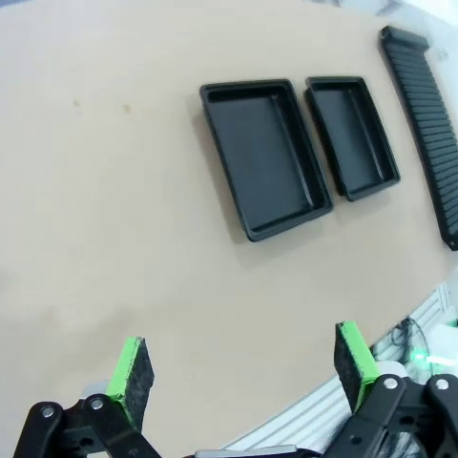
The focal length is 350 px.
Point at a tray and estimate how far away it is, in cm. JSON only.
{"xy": [264, 147], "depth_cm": 43.3}
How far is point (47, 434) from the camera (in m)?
0.076
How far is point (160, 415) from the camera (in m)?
0.326
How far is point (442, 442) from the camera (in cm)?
8.0
